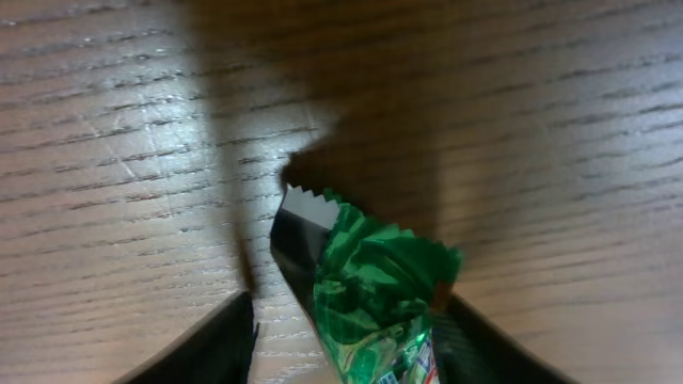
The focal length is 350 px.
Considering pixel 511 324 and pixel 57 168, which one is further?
pixel 511 324

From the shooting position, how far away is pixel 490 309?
0.12 meters

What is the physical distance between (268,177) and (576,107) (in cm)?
6.3

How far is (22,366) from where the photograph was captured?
11.9 cm

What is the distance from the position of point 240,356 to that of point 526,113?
8.4 centimetres

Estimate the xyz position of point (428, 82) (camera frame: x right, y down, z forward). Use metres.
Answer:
(0.016, -0.019, 0.062)

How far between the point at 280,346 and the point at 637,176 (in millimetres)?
117

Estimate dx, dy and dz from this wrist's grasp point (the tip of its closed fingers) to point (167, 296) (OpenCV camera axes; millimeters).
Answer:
(-49, -5, 3)

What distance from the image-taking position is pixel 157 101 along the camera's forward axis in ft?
0.20

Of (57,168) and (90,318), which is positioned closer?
(57,168)

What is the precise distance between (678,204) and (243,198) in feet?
0.36

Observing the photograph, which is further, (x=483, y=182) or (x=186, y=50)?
(x=483, y=182)

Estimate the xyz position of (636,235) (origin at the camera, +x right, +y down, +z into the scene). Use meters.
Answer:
(0.084, 0.013, 0.096)

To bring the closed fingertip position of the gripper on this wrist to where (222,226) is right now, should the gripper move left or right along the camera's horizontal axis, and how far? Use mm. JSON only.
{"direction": "left", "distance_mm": 27}

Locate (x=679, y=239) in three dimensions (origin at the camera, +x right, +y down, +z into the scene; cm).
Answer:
(9.8, 1.4, 9.9)

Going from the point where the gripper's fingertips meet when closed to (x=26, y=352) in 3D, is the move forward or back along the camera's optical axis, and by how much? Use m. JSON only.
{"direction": "forward", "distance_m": 0.018}

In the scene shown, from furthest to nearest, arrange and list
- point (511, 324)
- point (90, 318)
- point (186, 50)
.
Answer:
point (511, 324)
point (90, 318)
point (186, 50)

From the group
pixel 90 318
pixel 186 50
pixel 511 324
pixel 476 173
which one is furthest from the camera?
pixel 511 324

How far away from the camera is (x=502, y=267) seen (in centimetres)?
10.2

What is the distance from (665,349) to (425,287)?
0.16 meters

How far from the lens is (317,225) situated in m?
0.07

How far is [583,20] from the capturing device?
0.06 meters

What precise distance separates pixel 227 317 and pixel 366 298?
0.03 m

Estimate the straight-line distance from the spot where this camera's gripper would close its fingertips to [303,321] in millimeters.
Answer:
23

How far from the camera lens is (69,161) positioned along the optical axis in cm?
6.7

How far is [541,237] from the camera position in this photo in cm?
9.4

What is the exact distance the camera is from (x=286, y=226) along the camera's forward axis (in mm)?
76
